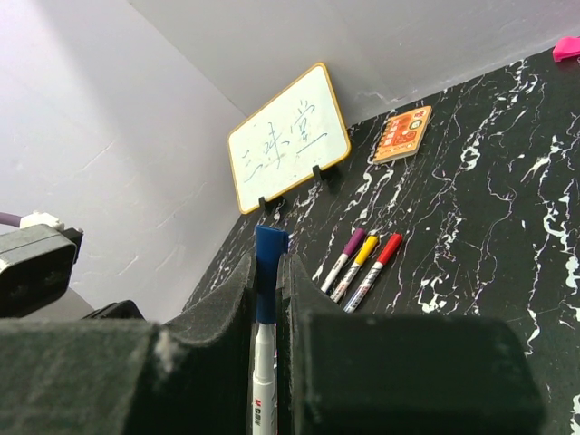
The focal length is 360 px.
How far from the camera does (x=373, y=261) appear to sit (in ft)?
1.468

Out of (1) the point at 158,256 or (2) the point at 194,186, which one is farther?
(2) the point at 194,186

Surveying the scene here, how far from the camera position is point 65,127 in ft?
2.295

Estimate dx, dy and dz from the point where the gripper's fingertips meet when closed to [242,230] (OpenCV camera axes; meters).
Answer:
(-0.101, 0.005, 0.659)

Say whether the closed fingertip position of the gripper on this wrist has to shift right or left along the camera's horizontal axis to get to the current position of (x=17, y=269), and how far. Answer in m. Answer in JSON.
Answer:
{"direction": "left", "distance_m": 0.121}

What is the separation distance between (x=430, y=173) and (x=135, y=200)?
59.7 cm

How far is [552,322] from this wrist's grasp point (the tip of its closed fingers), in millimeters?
247

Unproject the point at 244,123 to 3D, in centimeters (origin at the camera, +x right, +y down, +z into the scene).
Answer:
(-10.7, -22.3, 81.9)

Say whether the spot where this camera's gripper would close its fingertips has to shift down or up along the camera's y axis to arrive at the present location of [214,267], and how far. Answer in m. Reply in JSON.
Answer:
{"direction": "down", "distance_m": 0.088}

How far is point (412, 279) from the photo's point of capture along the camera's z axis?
387mm

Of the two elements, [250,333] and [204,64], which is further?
[204,64]

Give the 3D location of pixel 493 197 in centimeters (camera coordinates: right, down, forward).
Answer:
(21.7, -2.5, 37.9)

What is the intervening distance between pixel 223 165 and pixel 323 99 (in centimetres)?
32.9

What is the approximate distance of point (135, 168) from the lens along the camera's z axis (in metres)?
0.770

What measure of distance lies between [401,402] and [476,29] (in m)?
0.618

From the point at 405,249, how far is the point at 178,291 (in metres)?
0.560

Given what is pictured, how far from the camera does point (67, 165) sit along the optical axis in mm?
697

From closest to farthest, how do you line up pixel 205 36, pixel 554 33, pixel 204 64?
1. pixel 554 33
2. pixel 205 36
3. pixel 204 64

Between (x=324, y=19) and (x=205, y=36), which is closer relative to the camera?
(x=324, y=19)

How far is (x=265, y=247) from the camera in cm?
14.3

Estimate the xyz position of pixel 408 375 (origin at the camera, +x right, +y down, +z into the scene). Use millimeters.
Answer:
(10, 13, 31)

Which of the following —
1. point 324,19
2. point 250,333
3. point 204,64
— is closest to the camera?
point 250,333

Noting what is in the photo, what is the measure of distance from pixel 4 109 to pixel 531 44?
0.869m

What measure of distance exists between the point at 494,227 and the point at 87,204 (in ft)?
2.333

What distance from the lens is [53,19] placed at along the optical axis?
0.699 metres

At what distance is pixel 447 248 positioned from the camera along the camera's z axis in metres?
0.381

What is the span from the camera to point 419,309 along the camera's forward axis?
35.9 centimetres
